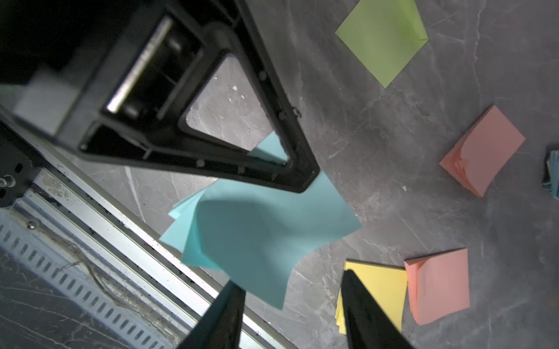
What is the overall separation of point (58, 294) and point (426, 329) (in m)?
0.466

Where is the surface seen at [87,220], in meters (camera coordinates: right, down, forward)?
(-0.237, 0.055, 0.230)

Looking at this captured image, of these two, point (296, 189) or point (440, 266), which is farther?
point (440, 266)

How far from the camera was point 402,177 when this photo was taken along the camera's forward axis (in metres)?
0.220

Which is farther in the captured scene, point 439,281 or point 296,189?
point 439,281

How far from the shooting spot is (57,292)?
244 millimetres

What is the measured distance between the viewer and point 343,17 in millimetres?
194

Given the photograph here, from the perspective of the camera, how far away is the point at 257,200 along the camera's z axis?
9.4cm

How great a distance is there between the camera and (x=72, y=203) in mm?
227

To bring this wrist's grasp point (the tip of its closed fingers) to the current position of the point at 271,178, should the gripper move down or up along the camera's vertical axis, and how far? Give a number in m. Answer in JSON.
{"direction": "up", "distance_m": 0.047}

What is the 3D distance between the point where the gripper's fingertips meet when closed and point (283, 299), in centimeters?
2.0

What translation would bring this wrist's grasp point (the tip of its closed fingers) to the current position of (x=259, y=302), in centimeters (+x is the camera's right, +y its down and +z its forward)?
(-3.7, 10.5, 15.1)

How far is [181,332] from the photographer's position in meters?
0.252

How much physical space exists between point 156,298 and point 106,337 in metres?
0.088

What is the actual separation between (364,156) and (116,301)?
0.346 meters

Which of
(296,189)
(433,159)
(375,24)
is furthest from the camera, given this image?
(433,159)

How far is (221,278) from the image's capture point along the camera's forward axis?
240 millimetres

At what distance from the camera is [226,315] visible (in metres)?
0.068

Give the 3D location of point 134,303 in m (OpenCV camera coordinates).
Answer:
(-0.194, 0.156, 0.245)

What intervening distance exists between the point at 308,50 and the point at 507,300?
14.54 inches

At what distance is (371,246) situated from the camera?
0.765 feet

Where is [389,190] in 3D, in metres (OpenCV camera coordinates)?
(0.114, 0.021, 0.222)

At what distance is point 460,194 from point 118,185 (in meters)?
0.390

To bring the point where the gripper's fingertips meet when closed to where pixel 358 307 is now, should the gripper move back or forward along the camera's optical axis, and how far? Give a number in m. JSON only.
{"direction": "back", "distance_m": 0.023}

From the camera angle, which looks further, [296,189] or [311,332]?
[311,332]

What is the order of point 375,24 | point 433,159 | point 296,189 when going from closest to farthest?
point 296,189 → point 375,24 → point 433,159

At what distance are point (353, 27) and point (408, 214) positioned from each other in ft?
0.647
